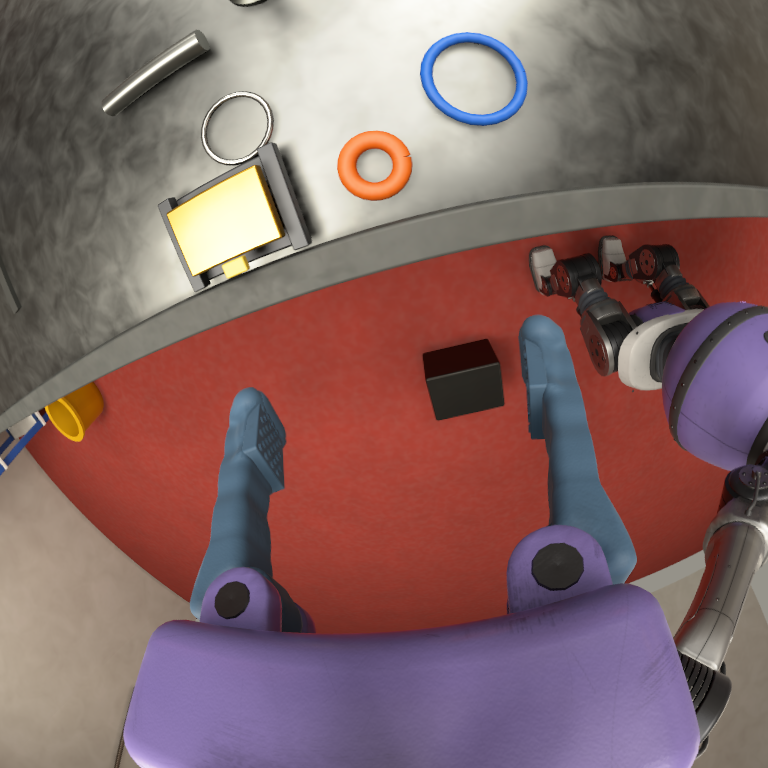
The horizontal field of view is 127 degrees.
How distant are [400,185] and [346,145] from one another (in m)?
0.075

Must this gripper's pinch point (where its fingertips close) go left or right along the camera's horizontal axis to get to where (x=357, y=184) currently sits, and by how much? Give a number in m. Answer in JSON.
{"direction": "left", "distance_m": 0.032}

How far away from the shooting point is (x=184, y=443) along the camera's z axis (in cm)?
189.4

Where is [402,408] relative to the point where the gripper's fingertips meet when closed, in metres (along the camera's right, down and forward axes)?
(0.087, 0.120, 1.538)

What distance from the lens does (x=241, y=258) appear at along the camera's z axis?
0.344m

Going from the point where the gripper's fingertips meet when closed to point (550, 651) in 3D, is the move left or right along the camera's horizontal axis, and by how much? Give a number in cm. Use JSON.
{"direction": "right", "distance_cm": 1.6}

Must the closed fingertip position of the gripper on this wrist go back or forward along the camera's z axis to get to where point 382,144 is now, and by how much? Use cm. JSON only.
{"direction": "forward", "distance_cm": 17.3}

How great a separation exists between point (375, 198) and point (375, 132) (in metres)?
0.077

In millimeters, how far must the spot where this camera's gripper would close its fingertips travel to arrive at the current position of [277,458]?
53

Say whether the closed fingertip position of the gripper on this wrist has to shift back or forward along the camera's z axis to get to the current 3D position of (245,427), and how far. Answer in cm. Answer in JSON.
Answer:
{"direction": "back", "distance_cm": 1.9}

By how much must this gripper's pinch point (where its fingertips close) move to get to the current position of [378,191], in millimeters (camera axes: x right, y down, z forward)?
(-9, -209, 202)

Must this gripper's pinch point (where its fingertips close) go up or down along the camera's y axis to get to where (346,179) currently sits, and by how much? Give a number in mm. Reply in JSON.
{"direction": "up", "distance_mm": 222}

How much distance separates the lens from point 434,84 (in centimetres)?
27.4

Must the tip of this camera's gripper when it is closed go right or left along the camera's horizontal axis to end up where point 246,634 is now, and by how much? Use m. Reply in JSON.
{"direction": "left", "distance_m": 0.025}

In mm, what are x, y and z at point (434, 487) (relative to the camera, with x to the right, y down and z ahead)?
(302, 620, 1993)

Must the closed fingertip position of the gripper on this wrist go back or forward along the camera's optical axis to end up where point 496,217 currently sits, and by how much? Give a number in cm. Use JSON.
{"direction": "forward", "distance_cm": 19.9}

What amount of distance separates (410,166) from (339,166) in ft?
0.254

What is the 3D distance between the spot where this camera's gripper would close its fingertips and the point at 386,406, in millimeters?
1539

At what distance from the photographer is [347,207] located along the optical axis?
0.367 meters

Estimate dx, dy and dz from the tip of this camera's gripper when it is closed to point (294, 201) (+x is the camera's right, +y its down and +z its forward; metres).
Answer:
(-0.102, -0.201, 0.202)
